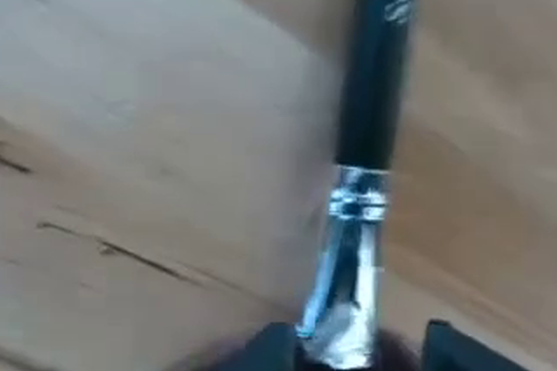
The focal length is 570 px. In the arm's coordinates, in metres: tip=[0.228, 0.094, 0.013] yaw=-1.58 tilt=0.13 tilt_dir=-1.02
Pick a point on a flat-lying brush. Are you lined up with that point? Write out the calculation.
Flat-lying brush: pixel (366, 161)
Where the gripper would land: (349, 300)
Error right in the picture ~ 0.003 m
Error up in the picture ~ 0.032 m
Picture right, in the arm's axes = (cos(yaw), sin(yaw)) = (cos(-1.58), sin(-1.58)) = (-0.009, -1.000)
Picture up, in the arm's axes = (-sin(yaw), cos(yaw)) = (1.000, -0.009)
Move = error right * picture right + error up * picture up = 0.003 * (-0.009, -1.000) + 0.032 * (1.000, -0.009) = (0.032, -0.003) m
Goal = tip + move = (0.228, 0.094) + (0.032, -0.003) = (0.260, 0.091) m
Distance to move = sqrt(0.032**2 + (-0.003)**2) = 0.032 m
Lined up (within 0.02 m)? 0.032 >= 0.02, so no
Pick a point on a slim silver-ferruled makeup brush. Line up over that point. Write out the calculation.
Slim silver-ferruled makeup brush: pixel (369, 91)
Where the gripper would land: (349, 300)
Error right in the picture ~ 0.004 m
Error up in the picture ~ 0.046 m
Picture right, in the arm's axes = (cos(yaw), sin(yaw)) = (cos(-1.58), sin(-1.58)) = (-0.009, -1.000)
Picture up, in the arm's axes = (-sin(yaw), cos(yaw)) = (1.000, -0.009)
Move = error right * picture right + error up * picture up = 0.004 * (-0.009, -1.000) + 0.046 * (1.000, -0.009) = (0.046, -0.004) m
Goal = tip + move = (0.228, 0.094) + (0.046, -0.004) = (0.274, 0.090) m
Distance to move = sqrt(0.046**2 + (-0.004)**2) = 0.046 m
Already lined up (within 0.02 m)? 0.046 >= 0.02, so no
